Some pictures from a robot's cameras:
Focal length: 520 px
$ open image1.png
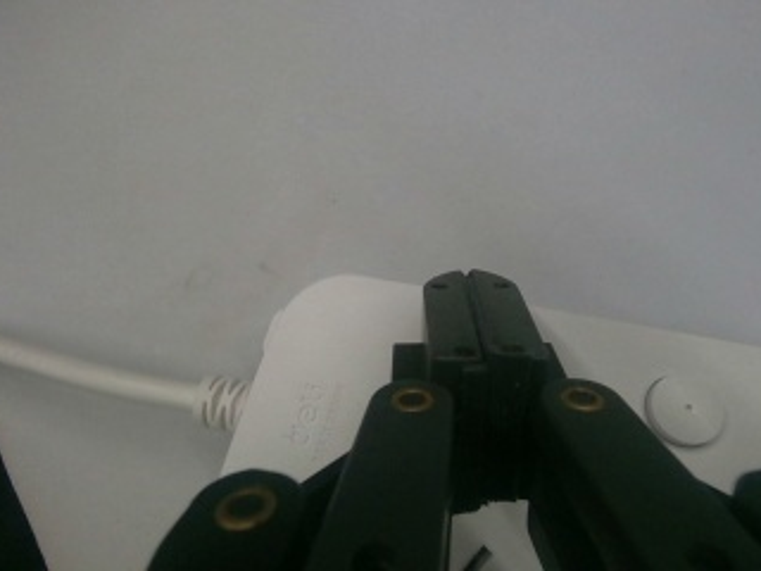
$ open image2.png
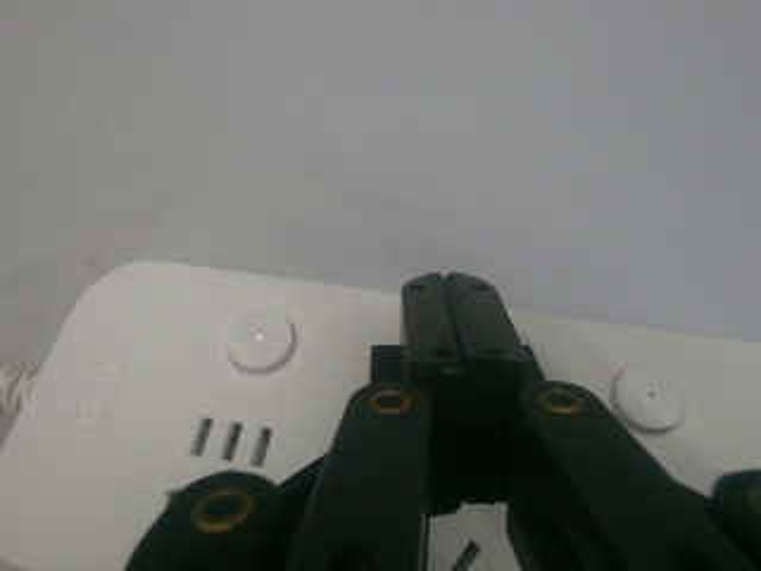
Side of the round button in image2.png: left.
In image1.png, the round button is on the right.
